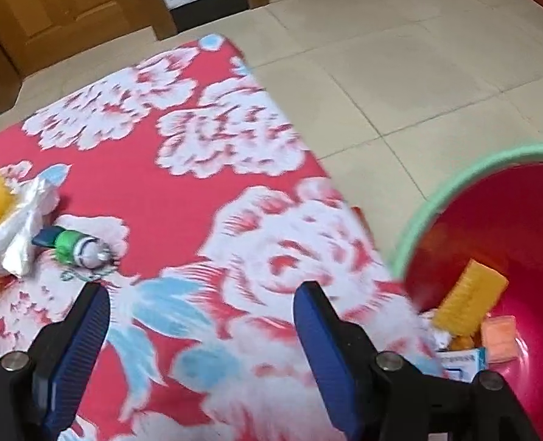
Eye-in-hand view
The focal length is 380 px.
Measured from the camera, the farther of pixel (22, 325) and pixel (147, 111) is pixel (147, 111).
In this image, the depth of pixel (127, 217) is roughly 8.6 in.
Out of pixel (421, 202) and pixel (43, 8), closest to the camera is pixel (421, 202).
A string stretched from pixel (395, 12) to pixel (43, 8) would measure 63.8 in.
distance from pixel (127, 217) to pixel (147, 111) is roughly 4.1 in
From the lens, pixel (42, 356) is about 2.8 in away.
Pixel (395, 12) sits 52.6 in from the camera.
